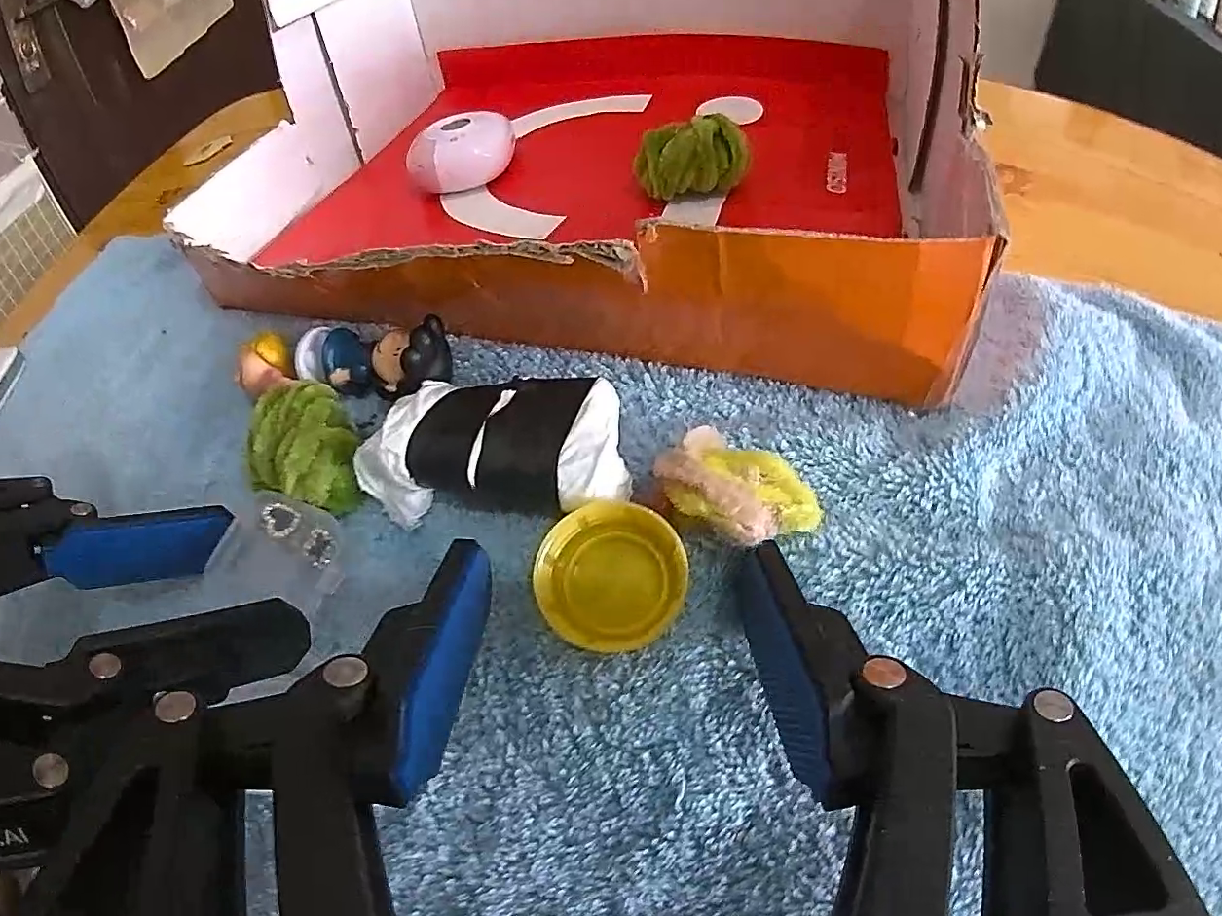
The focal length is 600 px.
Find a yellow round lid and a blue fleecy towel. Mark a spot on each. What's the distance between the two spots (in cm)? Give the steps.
Yellow round lid: at (612, 575), depth ≈ 11.6 cm
Blue fleecy towel: at (1054, 609), depth ≈ 10.0 cm
Offset in the image plane ≈ 9.8 cm
Depth offset = 11.6 - 10.0 = 1.6 cm
Distance = √(offset in the image plane² + depth offset²) = √(9.8² + 1.6²) = 9.9 cm
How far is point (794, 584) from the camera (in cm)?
9.7
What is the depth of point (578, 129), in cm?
26.4
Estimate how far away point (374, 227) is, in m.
0.23
